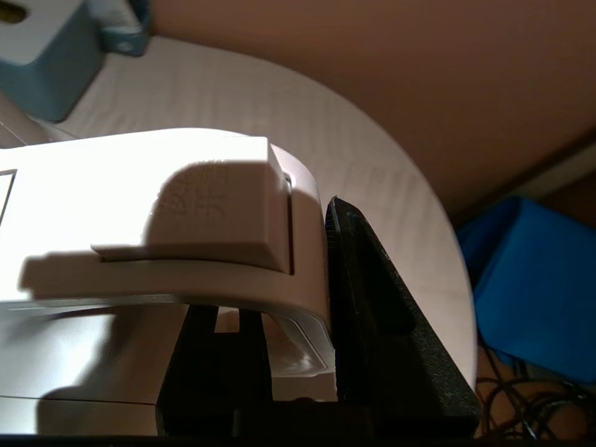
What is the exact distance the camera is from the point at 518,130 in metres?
0.610

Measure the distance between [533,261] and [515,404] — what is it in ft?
0.804

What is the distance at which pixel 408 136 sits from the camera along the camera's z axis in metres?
0.633

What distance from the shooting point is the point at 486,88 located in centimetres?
53.8

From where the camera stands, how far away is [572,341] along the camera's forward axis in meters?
0.679

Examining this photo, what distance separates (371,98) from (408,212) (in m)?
0.193

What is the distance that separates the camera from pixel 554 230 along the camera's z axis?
66.7cm

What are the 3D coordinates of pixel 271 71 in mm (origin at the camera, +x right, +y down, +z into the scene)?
(-33, -186, 491)

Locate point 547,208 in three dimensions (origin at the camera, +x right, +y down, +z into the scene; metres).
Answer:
(0.428, -0.025, 0.729)

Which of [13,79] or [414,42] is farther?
[414,42]

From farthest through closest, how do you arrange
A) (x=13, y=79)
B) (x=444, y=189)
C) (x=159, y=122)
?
(x=444, y=189), (x=159, y=122), (x=13, y=79)

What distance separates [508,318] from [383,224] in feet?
1.166

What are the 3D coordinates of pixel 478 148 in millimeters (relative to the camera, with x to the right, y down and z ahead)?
(280, -117, 652)

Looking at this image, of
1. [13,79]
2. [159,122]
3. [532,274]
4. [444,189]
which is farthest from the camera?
[444,189]

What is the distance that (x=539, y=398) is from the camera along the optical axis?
0.716 metres

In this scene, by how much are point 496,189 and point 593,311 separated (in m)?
0.246

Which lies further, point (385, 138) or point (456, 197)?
point (456, 197)

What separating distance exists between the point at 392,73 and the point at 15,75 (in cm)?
42.0

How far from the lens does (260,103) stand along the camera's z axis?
1.543 ft

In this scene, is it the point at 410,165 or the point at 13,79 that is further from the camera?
the point at 410,165

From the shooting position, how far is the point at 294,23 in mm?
461

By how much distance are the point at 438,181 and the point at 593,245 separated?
255 millimetres

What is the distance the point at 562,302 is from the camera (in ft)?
2.200
